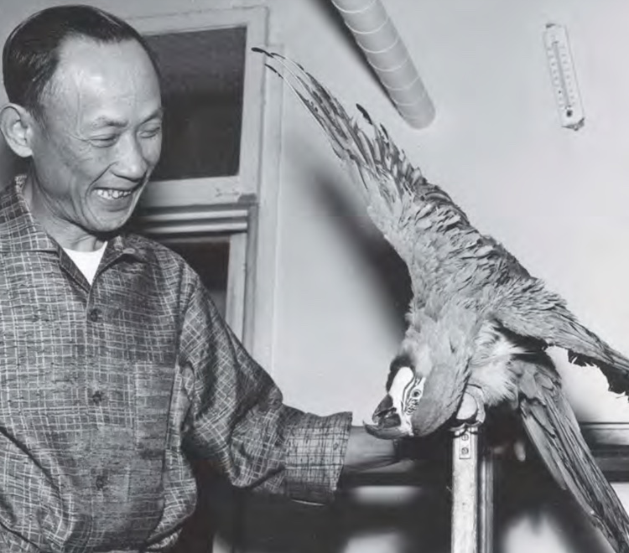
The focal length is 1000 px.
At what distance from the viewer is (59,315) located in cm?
136

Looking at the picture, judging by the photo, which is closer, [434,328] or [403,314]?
[434,328]

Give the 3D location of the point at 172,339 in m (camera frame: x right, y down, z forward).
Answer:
(-0.21, 0.09, 1.48)

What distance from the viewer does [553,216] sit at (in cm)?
199

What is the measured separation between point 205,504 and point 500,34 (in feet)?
3.89

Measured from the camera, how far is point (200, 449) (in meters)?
1.54

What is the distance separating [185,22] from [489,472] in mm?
1385

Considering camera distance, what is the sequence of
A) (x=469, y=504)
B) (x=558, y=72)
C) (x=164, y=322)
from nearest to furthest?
1. (x=469, y=504)
2. (x=164, y=322)
3. (x=558, y=72)

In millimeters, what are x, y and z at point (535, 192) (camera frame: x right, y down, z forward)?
(442, -169, 2006)

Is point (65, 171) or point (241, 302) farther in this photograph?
point (241, 302)

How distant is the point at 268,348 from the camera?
6.88 ft

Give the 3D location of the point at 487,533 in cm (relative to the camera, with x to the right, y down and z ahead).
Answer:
(23, 34, 131)

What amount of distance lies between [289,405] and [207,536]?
937 millimetres

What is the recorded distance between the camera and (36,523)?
130 centimetres

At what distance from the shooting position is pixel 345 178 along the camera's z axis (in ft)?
6.99

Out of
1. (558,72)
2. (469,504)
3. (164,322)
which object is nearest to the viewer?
(469,504)

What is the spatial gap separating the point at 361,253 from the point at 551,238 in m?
0.39

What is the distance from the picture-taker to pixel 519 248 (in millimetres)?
1992

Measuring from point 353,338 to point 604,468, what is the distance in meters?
0.60

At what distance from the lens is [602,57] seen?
202cm

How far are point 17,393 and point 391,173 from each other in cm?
64

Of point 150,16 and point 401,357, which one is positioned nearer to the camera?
point 401,357

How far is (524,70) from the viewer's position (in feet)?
6.74
